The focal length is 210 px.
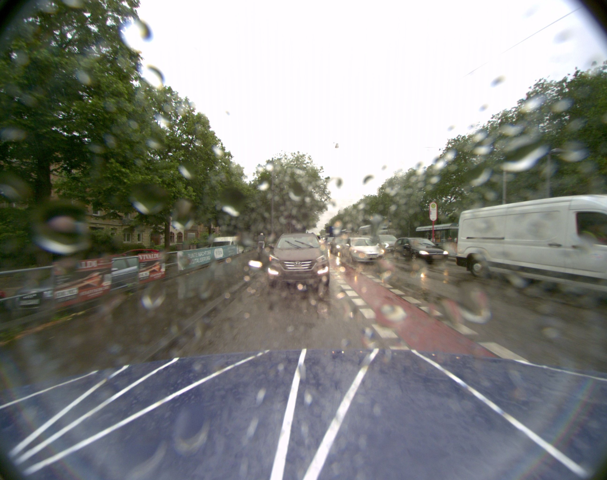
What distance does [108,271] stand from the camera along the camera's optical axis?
498 cm

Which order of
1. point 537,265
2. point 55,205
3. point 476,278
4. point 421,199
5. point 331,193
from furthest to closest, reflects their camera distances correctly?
1. point 421,199
2. point 331,193
3. point 55,205
4. point 476,278
5. point 537,265

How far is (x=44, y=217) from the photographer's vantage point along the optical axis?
983 cm

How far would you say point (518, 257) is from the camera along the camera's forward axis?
5968 mm

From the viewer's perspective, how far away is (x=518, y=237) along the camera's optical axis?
19.7 feet

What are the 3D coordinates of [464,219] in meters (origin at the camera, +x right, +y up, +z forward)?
(6.04, 0.87, 8.09)

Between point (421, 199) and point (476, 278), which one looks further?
point (421, 199)

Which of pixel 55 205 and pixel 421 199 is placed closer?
pixel 55 205

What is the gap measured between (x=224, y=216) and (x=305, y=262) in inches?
1085

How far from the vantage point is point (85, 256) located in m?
19.0

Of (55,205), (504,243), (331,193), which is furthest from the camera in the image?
(331,193)

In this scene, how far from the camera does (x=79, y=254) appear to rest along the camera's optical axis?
60.1 ft

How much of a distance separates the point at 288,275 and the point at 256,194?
35897mm

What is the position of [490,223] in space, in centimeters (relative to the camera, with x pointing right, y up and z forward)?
(603, 60, 691)

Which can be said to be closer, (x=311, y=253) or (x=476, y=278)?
(x=311, y=253)

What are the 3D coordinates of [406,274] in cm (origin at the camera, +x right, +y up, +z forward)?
(413, -130, 867)

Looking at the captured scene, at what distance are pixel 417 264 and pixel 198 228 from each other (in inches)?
2184

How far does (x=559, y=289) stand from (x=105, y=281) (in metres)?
10.7

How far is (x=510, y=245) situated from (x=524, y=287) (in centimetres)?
140

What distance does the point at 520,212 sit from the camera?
5.97m

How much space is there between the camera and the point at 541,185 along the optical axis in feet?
89.6

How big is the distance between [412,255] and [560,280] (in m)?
6.55

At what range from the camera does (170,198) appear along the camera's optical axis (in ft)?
41.2
